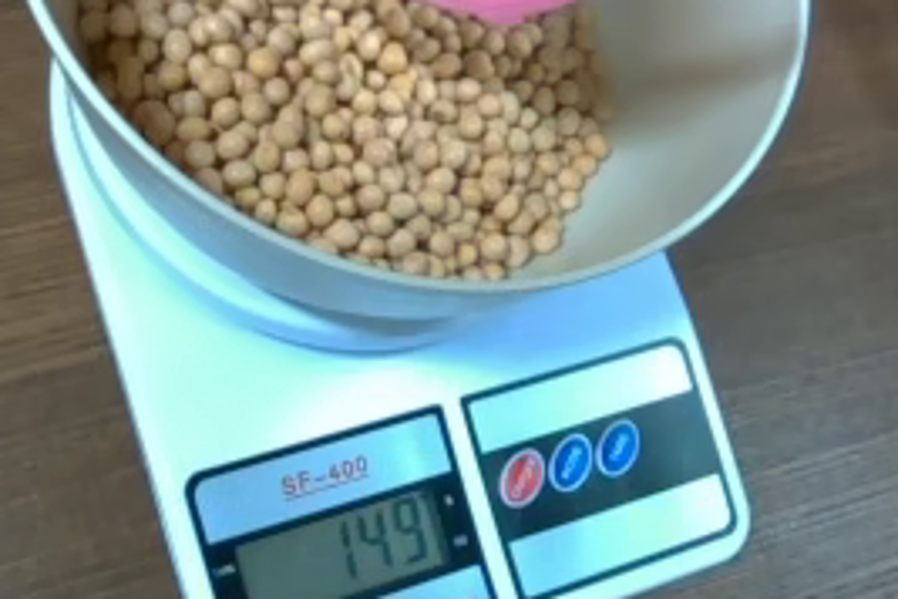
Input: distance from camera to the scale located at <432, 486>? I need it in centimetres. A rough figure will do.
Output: 27 cm
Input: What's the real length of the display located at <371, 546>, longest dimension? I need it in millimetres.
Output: 50 mm
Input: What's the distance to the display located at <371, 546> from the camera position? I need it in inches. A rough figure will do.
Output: 11 in
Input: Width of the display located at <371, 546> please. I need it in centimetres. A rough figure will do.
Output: 2 cm
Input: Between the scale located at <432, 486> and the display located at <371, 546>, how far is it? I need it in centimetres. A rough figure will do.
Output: 2 cm
